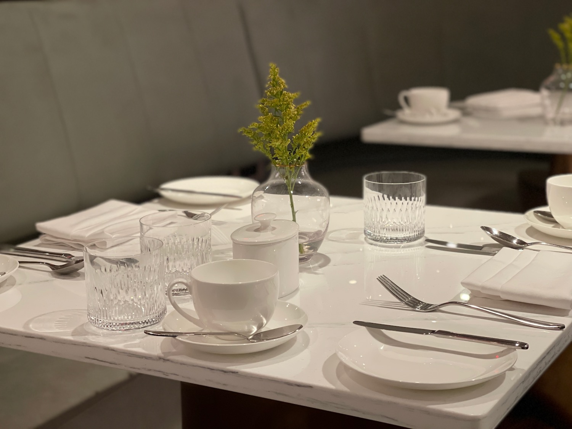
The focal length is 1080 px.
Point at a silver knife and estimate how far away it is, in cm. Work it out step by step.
Location: (448, 336)
Endpoints: (353, 322), (527, 346)
Apparent size = √((527 − 353)² + (346 − 322)²) = 176 px
Actual size ≈ 15.8 cm
Distance from the camera = focal length × actual size ÷ apparent size = 1080 × 15.8 ÷ 176 = 97.0 cm
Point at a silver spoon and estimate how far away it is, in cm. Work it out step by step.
Location: (250, 338)
Endpoints: (146, 333), (301, 328)
Apparent size = √((301 − 146)² + (333 − 328)²) = 155 px
Actual size ≈ 14.5 cm
Distance from the camera = focal length × actual size ÷ apparent size = 1080 × 14.5 ÷ 155 = 101.0 cm
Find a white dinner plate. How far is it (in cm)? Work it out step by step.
Location: (423, 359)
Endpoints: (336, 351), (511, 366)
Apparent size = √((511 − 336)² + (366 − 351)²) = 176 px
Actual size ≈ 15.8 cm
Distance from the camera = focal length × actual size ÷ apparent size = 1080 × 15.8 ÷ 176 = 97.0 cm
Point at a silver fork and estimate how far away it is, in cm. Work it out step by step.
Location: (434, 306)
Endpoints: (377, 281), (564, 327)
Apparent size = √((564 − 377)² + (327 − 281)²) = 193 px
Actual size ≈ 19.6 cm
Distance from the camera = focal length × actual size ÷ apparent size = 1080 × 19.6 ÷ 193 = 109.7 cm
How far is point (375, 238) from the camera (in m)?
1.33
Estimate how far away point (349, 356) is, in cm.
96.6
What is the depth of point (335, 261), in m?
1.26
